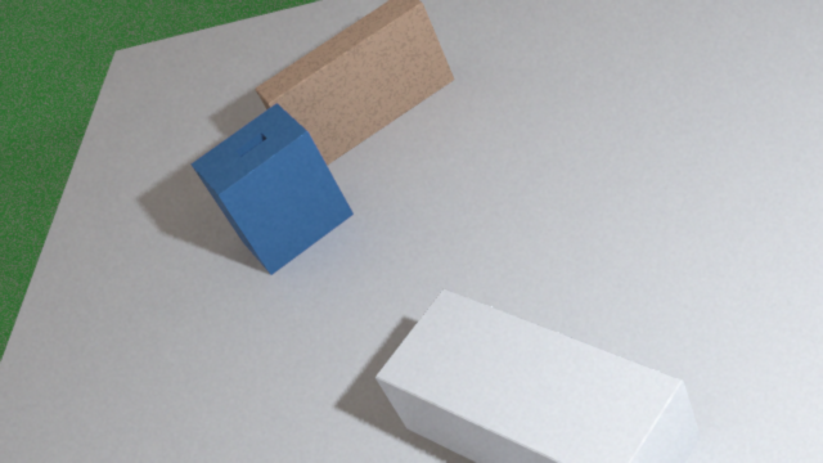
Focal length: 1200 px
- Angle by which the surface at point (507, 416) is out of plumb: 90 deg
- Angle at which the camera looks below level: 43 deg
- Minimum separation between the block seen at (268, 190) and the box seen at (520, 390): 0.151 metres
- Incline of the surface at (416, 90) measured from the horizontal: 90 deg
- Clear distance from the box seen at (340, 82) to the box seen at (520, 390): 0.210 metres
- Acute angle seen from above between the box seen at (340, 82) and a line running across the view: 30 deg
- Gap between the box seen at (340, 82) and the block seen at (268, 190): 0.014 metres
